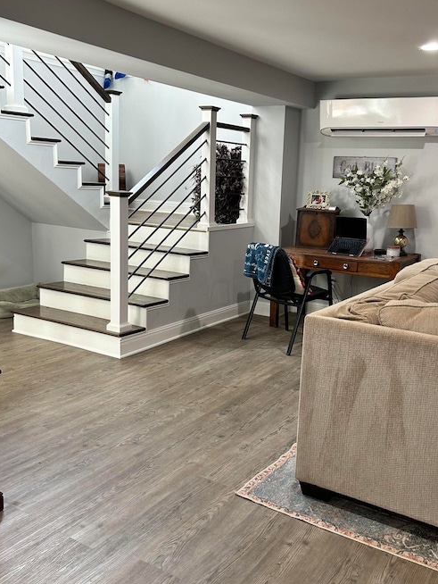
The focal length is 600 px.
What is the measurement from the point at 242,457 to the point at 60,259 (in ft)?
12.9

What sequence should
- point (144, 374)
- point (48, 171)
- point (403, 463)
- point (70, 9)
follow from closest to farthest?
point (403, 463)
point (70, 9)
point (144, 374)
point (48, 171)

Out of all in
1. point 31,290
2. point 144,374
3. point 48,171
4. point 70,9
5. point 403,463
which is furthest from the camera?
point 31,290

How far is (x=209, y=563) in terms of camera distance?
7.06 feet

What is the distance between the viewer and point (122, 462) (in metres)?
2.89

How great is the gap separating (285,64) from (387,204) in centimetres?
159

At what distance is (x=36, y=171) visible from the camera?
4972 mm

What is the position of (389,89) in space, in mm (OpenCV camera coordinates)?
(1538, -1823, 5311)

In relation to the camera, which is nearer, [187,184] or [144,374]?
[144,374]

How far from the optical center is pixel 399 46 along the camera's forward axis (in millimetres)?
4040

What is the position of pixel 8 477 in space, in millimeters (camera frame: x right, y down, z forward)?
(-948, 834, 2726)

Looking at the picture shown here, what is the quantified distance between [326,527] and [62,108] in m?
5.08

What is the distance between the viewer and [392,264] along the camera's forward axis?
490 centimetres

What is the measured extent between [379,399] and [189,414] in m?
1.44

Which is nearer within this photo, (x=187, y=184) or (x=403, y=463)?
(x=403, y=463)

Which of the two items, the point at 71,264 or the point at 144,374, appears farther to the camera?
the point at 71,264

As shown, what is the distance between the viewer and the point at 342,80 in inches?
219

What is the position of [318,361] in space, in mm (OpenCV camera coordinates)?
(409, 283, 2425)

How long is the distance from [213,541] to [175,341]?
2697mm

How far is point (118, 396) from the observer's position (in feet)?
12.2

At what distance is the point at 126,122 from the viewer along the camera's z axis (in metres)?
6.67

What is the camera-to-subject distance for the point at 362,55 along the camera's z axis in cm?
439

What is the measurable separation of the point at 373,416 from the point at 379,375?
17 cm
